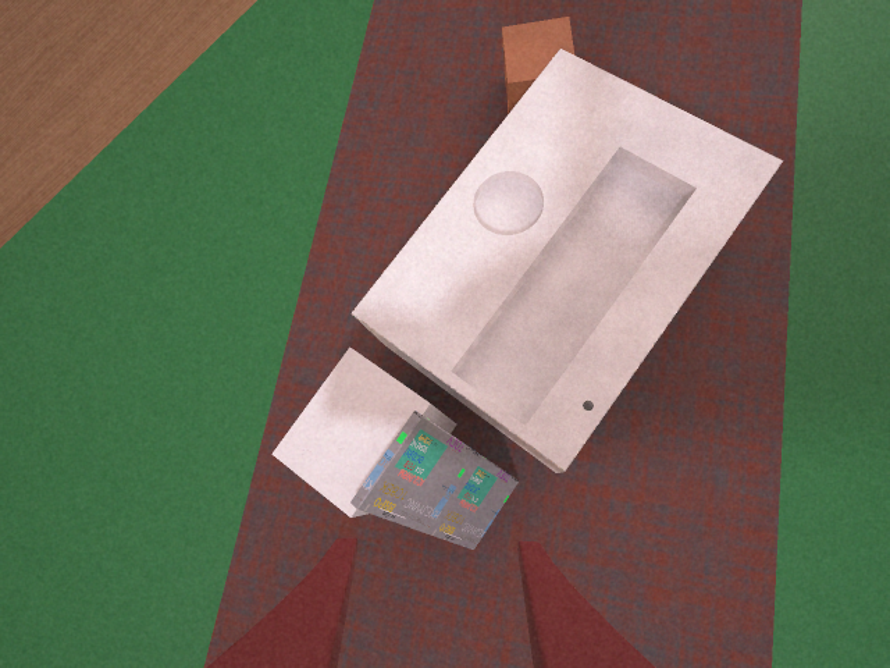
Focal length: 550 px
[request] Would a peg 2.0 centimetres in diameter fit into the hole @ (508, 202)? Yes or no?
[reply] yes
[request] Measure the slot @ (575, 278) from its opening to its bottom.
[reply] about 1.1 centimetres
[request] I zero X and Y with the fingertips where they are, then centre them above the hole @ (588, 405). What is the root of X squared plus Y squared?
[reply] about 6.8 centimetres
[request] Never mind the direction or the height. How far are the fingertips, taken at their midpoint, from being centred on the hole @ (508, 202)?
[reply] about 14.5 centimetres
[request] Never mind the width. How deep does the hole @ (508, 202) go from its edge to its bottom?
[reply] about 0.7 centimetres
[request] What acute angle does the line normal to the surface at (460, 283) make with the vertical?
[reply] about 0 degrees
